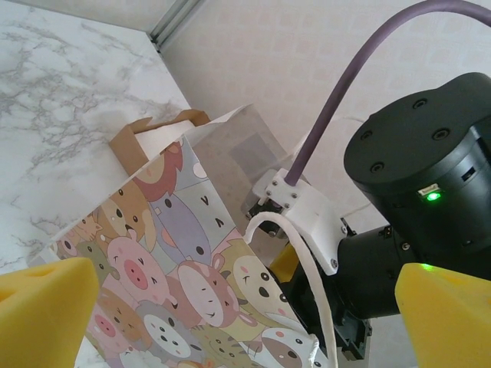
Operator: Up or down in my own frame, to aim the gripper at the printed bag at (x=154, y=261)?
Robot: You'd move down.
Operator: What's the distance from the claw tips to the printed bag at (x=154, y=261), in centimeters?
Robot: About 14.6 centimeters straight-line.
